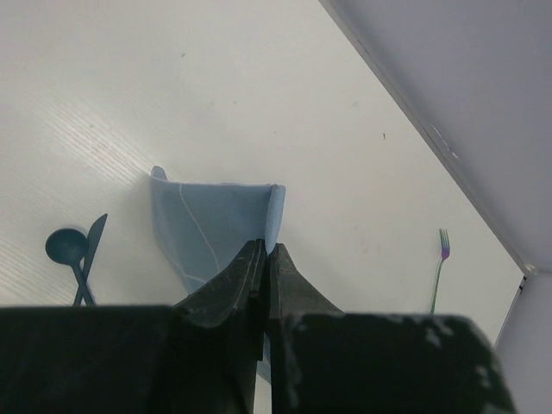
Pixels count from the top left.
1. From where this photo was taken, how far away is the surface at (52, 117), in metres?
0.385
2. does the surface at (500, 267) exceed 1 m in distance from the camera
no
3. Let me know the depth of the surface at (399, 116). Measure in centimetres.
64.4
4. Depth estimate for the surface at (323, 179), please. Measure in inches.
22.2
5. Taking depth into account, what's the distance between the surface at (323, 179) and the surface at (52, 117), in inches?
15.1
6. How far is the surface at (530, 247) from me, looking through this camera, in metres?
0.830
